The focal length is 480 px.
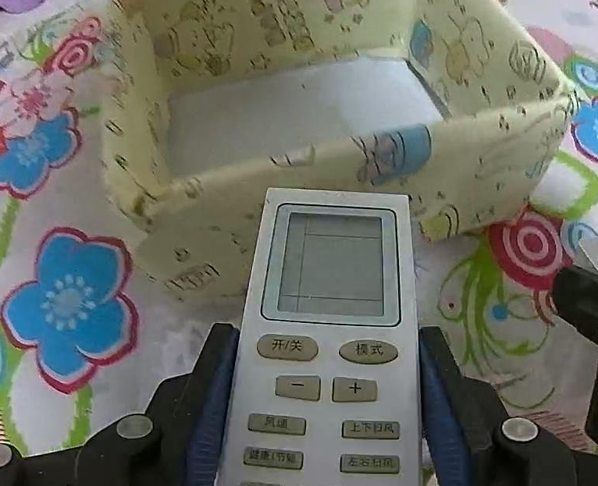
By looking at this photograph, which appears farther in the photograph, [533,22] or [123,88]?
[533,22]

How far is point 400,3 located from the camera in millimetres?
276

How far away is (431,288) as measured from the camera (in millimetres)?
241

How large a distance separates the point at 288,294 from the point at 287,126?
182 millimetres

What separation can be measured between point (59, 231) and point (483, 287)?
9.57 inches

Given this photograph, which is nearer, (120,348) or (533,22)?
(120,348)

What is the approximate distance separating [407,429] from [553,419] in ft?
0.51

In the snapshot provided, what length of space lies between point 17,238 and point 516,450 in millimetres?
286

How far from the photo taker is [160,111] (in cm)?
26.1

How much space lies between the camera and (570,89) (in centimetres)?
17.6

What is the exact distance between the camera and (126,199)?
0.493ft

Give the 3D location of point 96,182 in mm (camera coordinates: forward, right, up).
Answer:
(279, -127, 36)

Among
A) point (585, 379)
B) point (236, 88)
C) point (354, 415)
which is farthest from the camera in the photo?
point (236, 88)

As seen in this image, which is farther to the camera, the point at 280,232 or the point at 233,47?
the point at 233,47

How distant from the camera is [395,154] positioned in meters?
0.16

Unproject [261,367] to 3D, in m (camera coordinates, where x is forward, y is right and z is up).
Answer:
(0.108, -0.009, -0.029)

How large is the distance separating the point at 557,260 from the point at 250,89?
0.22 m

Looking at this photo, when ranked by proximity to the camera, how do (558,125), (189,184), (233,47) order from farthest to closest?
(233,47) > (558,125) > (189,184)

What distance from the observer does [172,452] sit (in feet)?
0.25

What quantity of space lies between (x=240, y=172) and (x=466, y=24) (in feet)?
0.54

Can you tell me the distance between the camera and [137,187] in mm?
152

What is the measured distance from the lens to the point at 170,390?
0.311ft

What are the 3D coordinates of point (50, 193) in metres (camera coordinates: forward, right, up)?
(0.276, -0.159, 0.030)
